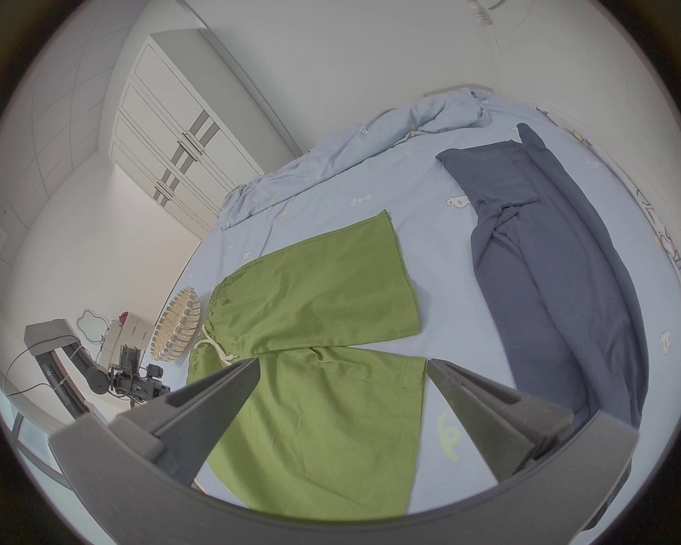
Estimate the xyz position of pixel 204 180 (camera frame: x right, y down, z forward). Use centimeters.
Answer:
(-118.0, -80.5, 126.2)

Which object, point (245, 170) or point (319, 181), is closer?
point (319, 181)

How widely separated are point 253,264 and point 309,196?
0.972ft

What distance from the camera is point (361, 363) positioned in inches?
8.41

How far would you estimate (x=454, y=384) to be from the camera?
64 mm

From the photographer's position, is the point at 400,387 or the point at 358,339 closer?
the point at 400,387

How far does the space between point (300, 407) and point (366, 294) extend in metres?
0.180

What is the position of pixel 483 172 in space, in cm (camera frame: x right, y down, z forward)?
(27.1, -18.8, 26.2)

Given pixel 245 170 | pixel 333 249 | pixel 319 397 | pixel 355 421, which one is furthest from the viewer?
pixel 245 170

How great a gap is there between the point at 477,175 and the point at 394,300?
0.956 ft

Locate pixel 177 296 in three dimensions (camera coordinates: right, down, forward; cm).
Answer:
(-61.8, 8.8, 55.0)

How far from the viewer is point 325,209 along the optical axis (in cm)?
47.6

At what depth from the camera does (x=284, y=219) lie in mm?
573

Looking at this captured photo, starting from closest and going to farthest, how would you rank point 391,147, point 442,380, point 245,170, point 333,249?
point 442,380 → point 333,249 → point 391,147 → point 245,170

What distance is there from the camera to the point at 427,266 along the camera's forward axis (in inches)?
9.69

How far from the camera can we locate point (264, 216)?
0.692 metres

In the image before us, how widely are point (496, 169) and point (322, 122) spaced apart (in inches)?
58.52

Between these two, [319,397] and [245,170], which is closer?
[319,397]

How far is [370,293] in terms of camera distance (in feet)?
0.803

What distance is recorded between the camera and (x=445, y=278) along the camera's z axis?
0.731 feet

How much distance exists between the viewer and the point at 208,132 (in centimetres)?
90.1

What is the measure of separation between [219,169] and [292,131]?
697 mm

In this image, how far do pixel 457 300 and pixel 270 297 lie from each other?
0.318 metres
